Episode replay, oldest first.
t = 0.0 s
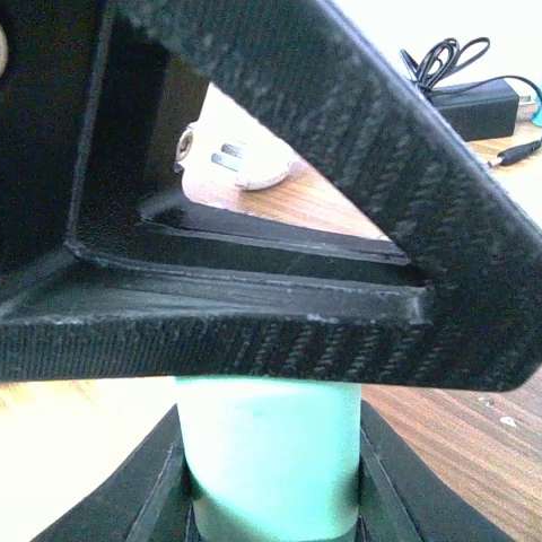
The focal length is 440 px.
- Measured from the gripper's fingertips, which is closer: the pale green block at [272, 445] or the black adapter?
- the pale green block
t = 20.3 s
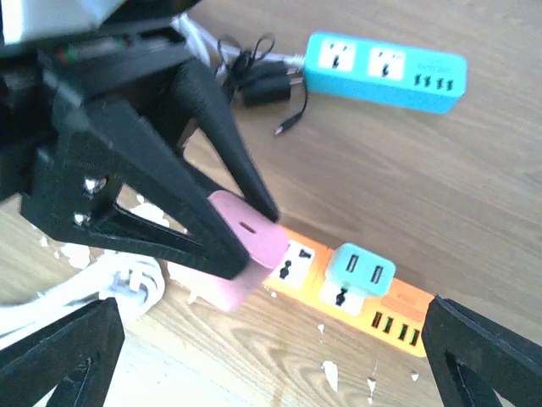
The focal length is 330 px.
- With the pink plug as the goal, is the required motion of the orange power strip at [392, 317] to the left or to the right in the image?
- left
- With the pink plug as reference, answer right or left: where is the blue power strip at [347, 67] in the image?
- right
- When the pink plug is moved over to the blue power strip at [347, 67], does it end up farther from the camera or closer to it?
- farther
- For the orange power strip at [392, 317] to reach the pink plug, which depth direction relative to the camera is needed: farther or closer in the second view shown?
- closer
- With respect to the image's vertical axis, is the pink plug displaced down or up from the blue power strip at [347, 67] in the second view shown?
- down
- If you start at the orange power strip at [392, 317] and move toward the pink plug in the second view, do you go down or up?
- up
